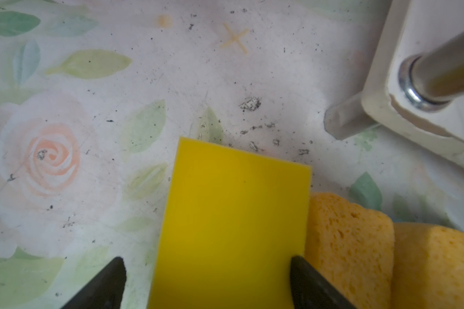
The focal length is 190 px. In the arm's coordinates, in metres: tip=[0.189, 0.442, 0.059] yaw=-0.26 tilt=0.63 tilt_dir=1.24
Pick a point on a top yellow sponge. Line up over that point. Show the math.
Top yellow sponge: pixel (232, 237)
Going straight down, the gripper lands at: (204, 267)
Error right in the image ≈ 0.013 m
Error up in the image ≈ 0.015 m
Image right, in the arm's axes = (cos(yaw), sin(yaw)) = (cos(-0.26), sin(-0.26)) = (0.966, -0.257)
Image up, in the arm's axes = (-sin(yaw), cos(yaw)) = (0.257, 0.966)
Move = error right × image right + error up × image up = 0.013 × (0.966, -0.257) + 0.015 × (0.257, 0.966) = (0.016, 0.011) m
New position = tip + move = (0.189, 0.442) + (0.016, 0.011) = (0.205, 0.453) m
Distance to move = √(0.016² + 0.011²) = 0.019 m
Lined up already (within 0.02 m)? 0.019 < 0.02, so yes
